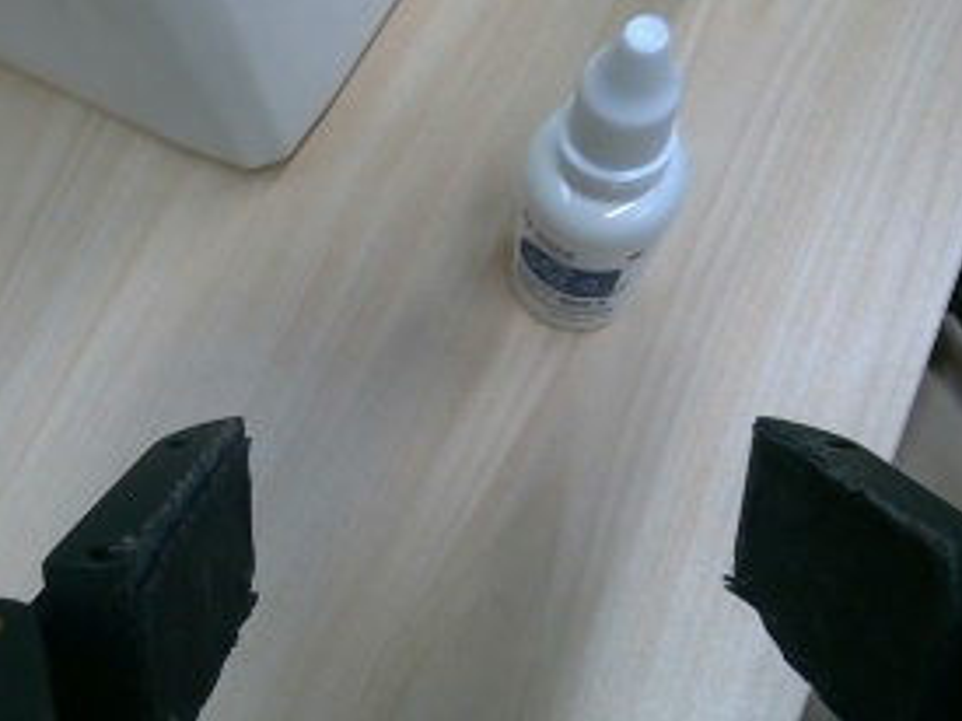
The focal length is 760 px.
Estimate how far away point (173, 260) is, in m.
0.20
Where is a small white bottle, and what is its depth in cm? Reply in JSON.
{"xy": [606, 162], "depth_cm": 12.8}
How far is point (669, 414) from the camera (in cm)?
18.1
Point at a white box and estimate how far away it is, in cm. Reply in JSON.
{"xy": [222, 71], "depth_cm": 15.3}
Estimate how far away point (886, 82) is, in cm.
19.6
